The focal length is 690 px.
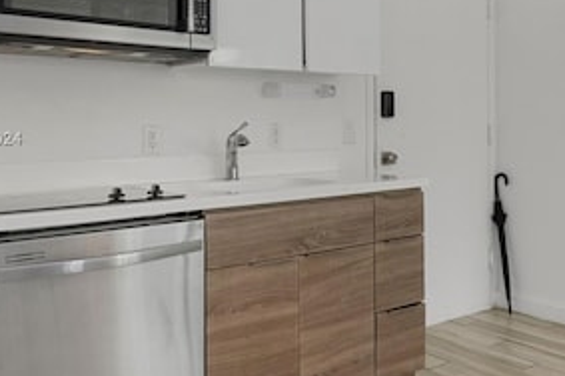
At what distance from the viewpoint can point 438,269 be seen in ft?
13.0

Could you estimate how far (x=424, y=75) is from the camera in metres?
3.84

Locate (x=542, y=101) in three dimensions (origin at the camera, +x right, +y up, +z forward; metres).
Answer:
(1.53, 0.51, 3.87)

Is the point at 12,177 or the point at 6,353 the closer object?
the point at 6,353

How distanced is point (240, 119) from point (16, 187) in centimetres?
95

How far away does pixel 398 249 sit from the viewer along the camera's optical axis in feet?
9.80

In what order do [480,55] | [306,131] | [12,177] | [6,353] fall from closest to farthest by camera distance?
1. [6,353]
2. [12,177]
3. [306,131]
4. [480,55]

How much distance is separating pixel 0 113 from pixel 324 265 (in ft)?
4.20

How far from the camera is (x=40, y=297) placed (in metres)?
2.14

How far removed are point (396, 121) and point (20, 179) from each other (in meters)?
1.90

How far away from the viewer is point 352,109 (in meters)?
3.56

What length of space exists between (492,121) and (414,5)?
36.8 inches

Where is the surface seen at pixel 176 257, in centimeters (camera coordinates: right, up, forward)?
(-33, -22, 236)

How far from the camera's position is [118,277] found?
88.9 inches

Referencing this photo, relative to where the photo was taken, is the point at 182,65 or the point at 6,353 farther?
the point at 182,65

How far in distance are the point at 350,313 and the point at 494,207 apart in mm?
1742

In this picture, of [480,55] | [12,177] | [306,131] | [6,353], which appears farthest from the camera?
[480,55]

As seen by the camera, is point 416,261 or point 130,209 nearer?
point 130,209

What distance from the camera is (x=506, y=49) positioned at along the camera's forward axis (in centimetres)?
407

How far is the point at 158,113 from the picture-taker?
296 centimetres

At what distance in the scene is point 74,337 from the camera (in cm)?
220

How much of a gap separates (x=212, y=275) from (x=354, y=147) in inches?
54.3

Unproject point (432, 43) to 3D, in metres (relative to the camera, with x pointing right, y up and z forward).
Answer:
(0.86, 0.83, 3.84)
